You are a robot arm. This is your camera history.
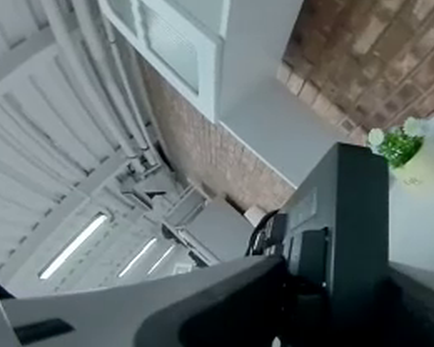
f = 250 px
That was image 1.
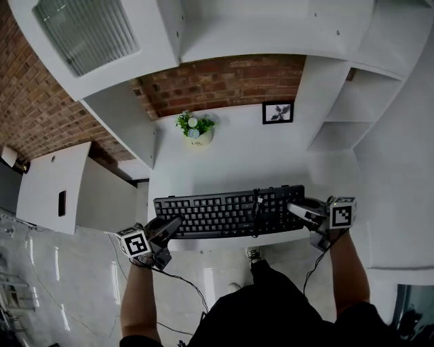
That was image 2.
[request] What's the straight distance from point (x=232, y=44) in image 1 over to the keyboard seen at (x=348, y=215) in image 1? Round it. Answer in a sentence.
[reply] The distance of point (x=232, y=44) in image 1 from the keyboard seen at (x=348, y=215) in image 1 is about 47 centimetres.
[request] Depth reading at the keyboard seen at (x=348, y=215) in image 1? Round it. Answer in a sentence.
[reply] The keyboard seen at (x=348, y=215) in image 1 is at a depth of 8 centimetres.
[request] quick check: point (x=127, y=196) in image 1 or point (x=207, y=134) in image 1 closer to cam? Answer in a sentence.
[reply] Weighing point (x=127, y=196) in image 1 against point (x=207, y=134) in image 1 for camera distance, the nearer is point (x=207, y=134) in image 1.
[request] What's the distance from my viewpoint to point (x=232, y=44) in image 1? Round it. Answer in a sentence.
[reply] In camera coordinates, point (x=232, y=44) in image 1 has a depth of 47 centimetres.
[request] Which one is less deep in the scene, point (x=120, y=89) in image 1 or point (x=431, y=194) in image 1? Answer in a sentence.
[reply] The nearer to the camera, of point (x=120, y=89) in image 1 and point (x=431, y=194) in image 1, is point (x=431, y=194) in image 1.
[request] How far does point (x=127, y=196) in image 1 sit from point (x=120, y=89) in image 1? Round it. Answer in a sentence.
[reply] The direct distance between point (x=120, y=89) in image 1 and point (x=127, y=196) in image 1 works out to 252 centimetres.
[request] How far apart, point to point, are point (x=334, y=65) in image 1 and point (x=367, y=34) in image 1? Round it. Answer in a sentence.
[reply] The direct distance between point (x=334, y=65) in image 1 and point (x=367, y=34) in image 1 works out to 16 centimetres.
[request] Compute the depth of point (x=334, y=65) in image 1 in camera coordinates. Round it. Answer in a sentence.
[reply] Relative to the camera, point (x=334, y=65) in image 1 sits at a depth of 63 centimetres.
